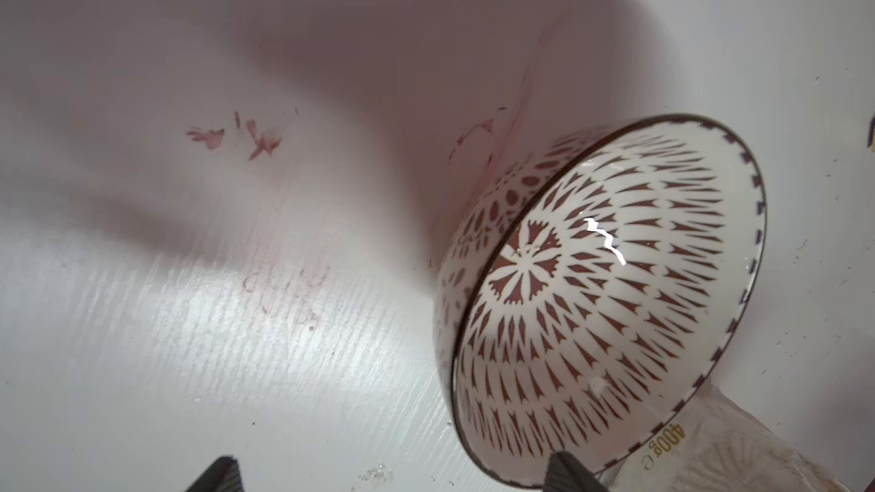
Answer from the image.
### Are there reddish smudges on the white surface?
Yes, several

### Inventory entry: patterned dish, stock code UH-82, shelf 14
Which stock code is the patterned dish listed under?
UH-82

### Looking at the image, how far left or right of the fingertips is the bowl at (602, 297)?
0.09 metres right

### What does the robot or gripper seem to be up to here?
Possibly picking up the patterned bowl

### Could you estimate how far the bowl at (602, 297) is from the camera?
0.17 metres

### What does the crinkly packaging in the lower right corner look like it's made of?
Clear plastic

